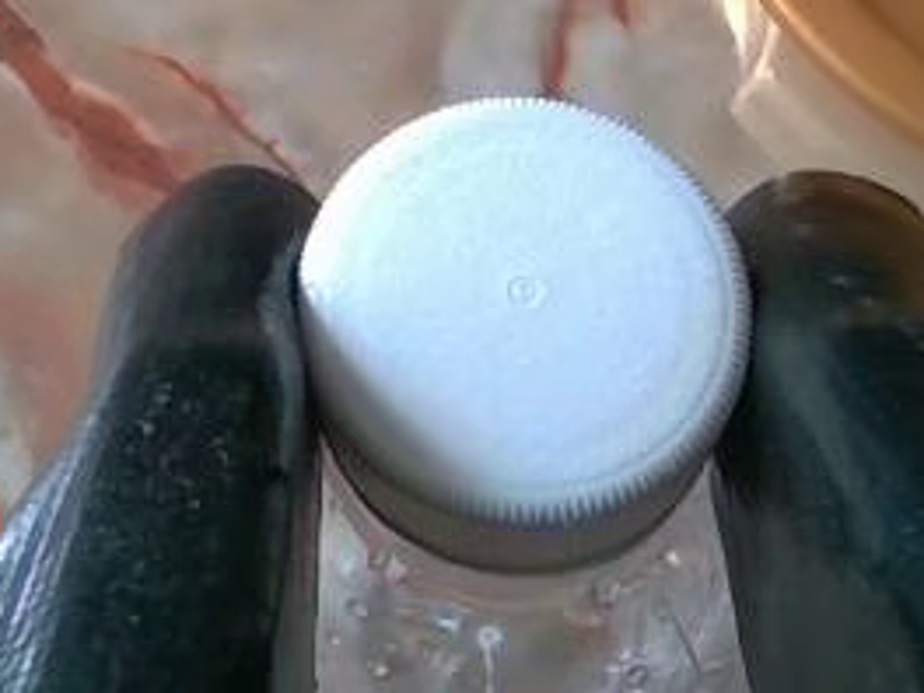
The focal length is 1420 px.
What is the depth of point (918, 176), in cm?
17.9
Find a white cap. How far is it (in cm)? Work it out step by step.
Location: (523, 285)
Edge pixels: (525, 99), (525, 568)
Apparent span = 568 - 99 = 469 px
Actual span ~ 3.0 cm
Depth = focal length * actual span / apparent span = 1420 * 3.0 / 469 = 9.1 cm
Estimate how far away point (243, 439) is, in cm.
6.9
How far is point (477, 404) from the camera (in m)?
0.083
